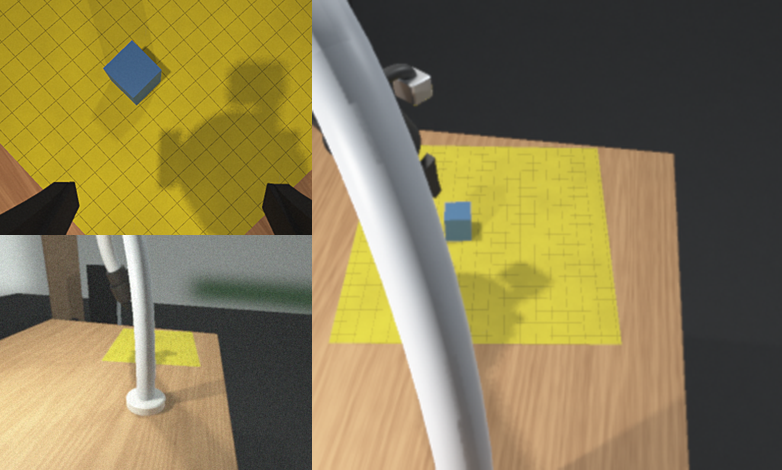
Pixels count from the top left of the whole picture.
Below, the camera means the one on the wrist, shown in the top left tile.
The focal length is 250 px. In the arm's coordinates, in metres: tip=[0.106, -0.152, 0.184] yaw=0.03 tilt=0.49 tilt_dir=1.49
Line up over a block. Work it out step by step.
Block: at (133, 72)
Spot straight below the gripper: (160, 164)
Error right in the picture ≈ -0.024 m
Error up in the picture ≈ 0.075 m
Picture right, in the arm's axes = (cos(yaw), sin(yaw)) = (cos(0.03), sin(0.03)) = (1.000, 0.030)
Picture up, in the arm's axes = (-sin(yaw), cos(yaw)) = (-0.030, 1.000)
Move = error right × picture right + error up × picture up = -0.024 × (1.000, 0.030) + 0.075 × (-0.030, 1.000) = (-0.026, 0.074) m
Target = tip + move = (0.106, -0.152) + (-0.026, 0.074) = (0.080, -0.078) m
Distance to move = √((-0.026)² + 0.074²) = 0.078 m
Lined up before moving (within 0.02 m)? 0.078 ≥ 0.02, so no
